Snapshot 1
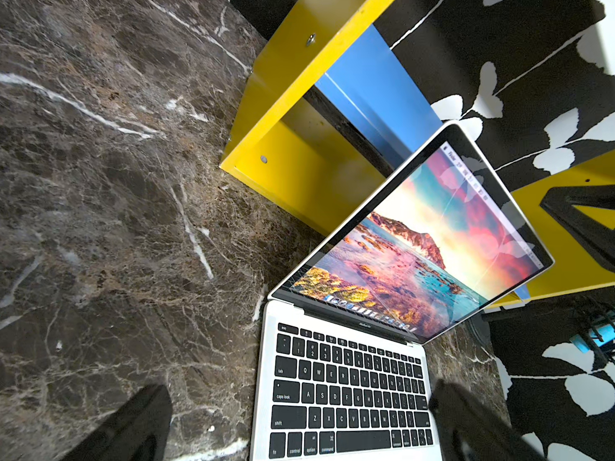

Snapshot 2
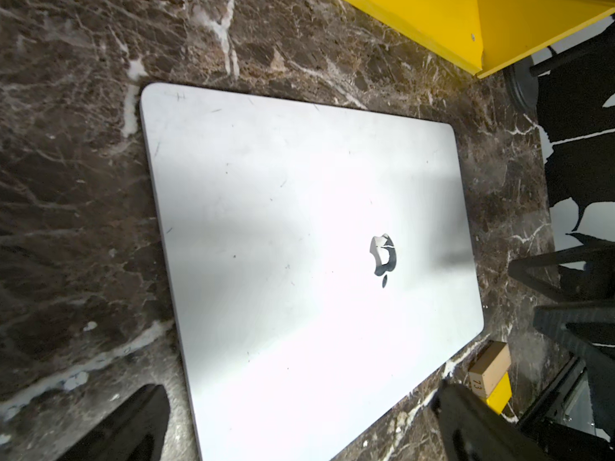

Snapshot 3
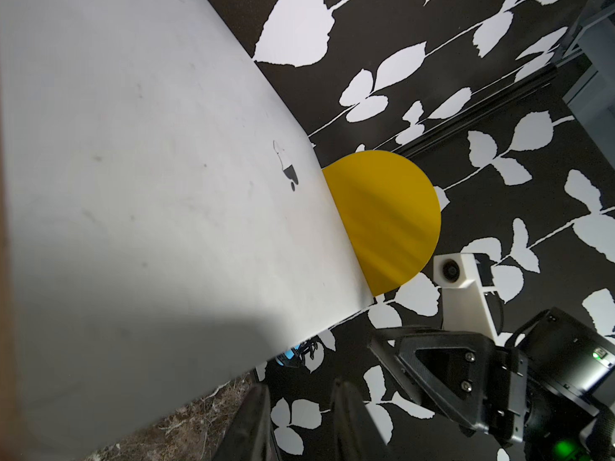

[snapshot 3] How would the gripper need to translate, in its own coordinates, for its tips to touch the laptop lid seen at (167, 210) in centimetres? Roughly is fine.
Measured from the fingertips in the gripper frame, the laptop lid seen at (167, 210) lies 3cm to the left, 6cm up and 1cm forward.
